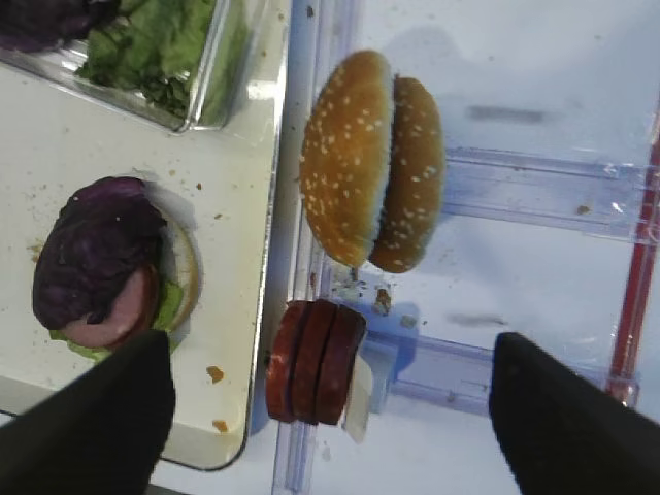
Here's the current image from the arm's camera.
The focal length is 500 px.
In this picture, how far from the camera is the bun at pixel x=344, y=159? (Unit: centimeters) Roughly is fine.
19
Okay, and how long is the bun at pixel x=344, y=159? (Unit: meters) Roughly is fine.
0.09
